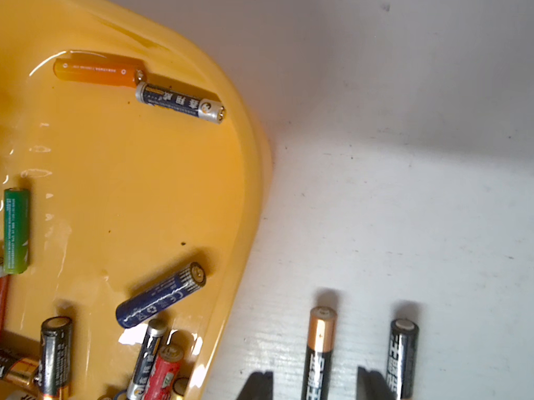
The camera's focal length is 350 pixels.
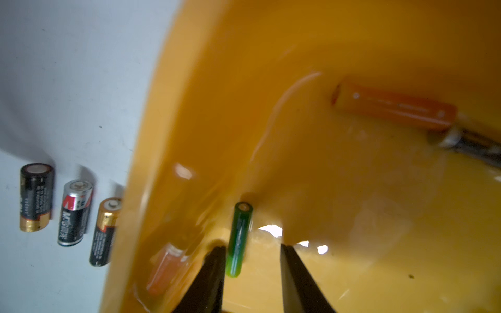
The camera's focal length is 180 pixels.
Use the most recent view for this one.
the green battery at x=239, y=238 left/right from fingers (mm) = 6 to the left
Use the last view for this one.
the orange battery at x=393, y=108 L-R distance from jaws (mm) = 58 to the right
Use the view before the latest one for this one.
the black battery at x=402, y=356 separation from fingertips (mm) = 88
